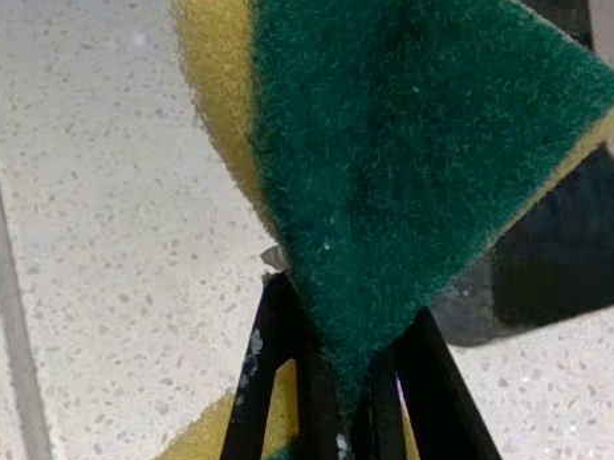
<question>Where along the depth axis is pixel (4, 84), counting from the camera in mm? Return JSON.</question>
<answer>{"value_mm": 424}</answer>
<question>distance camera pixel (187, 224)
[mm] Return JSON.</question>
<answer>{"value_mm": 371}</answer>
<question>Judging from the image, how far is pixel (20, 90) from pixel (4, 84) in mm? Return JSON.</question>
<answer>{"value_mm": 10}</answer>
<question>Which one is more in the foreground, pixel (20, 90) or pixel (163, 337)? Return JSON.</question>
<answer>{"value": "pixel (163, 337)"}</answer>
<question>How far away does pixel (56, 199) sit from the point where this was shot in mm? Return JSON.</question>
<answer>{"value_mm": 381}</answer>
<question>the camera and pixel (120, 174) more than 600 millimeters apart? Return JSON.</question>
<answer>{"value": false}</answer>
